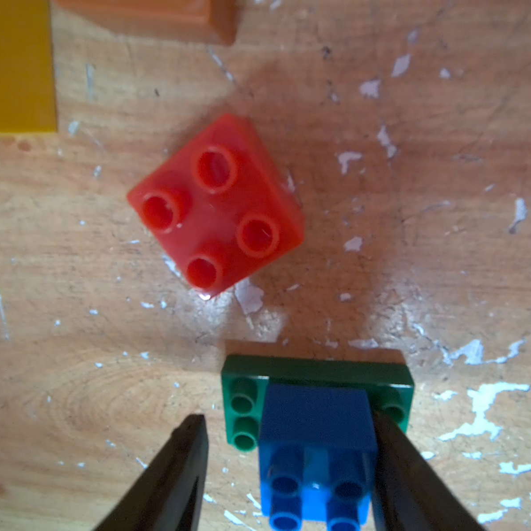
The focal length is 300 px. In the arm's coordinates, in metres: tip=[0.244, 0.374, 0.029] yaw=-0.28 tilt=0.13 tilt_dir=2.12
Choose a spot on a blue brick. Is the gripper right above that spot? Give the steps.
Blue brick: at (313, 423)
Spot straight below the gripper: (287, 428)
Offset right in the picture ≈ 0.008 m
Offset up in the picture ≈ 0.012 m
Picture right, in the arm's axes = (cos(yaw), sin(yaw)) = (cos(-0.28), sin(-0.28)) = (0.961, -0.276)
Picture up, in the arm's axes = (-sin(yaw), cos(yaw)) = (0.276, 0.961)
Move = offset right · picture right + offset up · picture up = 0.008 · (0.961, -0.276) + 0.012 · (0.276, 0.961) = (0.011, 0.009) m
Goal = tip + move = (0.244, 0.374) + (0.011, 0.009) = (0.255, 0.383) m
Distance to move = √(0.011² + 0.009²) = 0.014 m
Lined up (within 0.02 m)? 0.014 < 0.02, so yes
